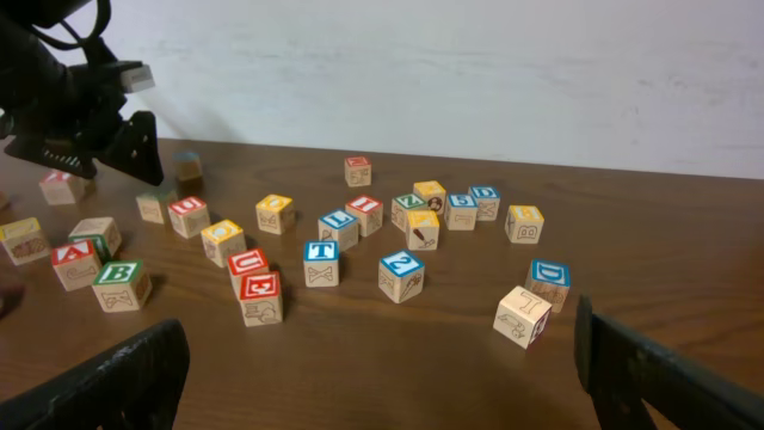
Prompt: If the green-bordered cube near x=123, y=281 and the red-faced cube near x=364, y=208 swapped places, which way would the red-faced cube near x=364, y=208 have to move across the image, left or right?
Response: left

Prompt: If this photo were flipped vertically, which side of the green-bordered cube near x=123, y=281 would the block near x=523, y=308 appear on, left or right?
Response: right

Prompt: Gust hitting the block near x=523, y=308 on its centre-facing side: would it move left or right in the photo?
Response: right

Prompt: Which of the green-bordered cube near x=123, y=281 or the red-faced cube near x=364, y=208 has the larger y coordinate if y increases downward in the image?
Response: the green-bordered cube

